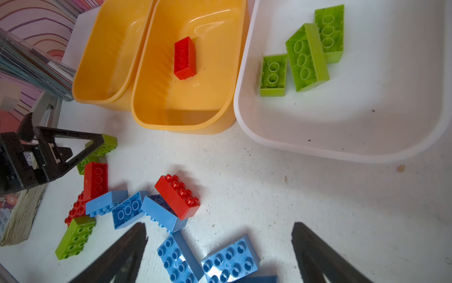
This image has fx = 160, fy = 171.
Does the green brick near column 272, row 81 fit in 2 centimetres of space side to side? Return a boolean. false
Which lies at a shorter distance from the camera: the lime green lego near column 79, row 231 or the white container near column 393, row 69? Pretty sure it's the white container.
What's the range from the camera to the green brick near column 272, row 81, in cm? Maybe 21.7 centimetres.
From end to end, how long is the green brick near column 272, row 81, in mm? I'd say 53 millimetres.
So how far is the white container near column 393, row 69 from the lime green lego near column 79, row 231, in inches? About 19.9 inches.
